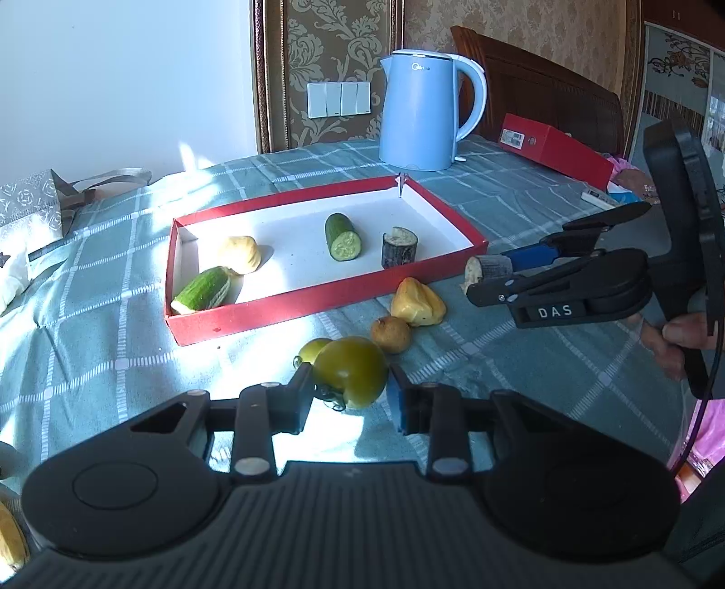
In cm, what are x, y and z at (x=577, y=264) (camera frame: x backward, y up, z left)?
(-16.4, 1.3, -13.1)

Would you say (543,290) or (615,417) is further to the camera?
(615,417)

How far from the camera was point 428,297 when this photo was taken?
0.279 m

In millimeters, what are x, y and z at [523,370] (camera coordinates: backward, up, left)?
(-241, -67, -138)

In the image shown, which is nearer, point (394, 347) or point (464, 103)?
point (394, 347)

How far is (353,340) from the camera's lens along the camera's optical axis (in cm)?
14.6

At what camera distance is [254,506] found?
0.049 meters

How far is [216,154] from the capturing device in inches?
28.92

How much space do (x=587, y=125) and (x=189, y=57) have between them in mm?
1851

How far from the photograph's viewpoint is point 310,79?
68.2 centimetres

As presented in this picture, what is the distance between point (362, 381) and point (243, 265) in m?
0.221

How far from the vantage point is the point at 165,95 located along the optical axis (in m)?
0.585

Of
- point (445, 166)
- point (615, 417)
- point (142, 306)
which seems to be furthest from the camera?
point (445, 166)

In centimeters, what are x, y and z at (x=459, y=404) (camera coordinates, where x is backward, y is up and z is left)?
(-8.6, -3.2, -3.0)

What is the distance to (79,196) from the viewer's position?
48.0 cm

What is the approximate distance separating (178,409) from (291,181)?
49.9cm

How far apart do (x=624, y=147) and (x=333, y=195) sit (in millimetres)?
2708

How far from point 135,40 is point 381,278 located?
74.0cm

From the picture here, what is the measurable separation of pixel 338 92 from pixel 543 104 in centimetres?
91.9

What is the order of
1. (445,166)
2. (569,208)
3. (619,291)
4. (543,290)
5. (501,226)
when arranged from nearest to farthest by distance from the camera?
1. (619,291)
2. (543,290)
3. (501,226)
4. (569,208)
5. (445,166)

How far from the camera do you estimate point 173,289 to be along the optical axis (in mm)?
283

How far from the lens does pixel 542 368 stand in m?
0.241

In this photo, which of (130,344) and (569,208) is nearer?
(130,344)
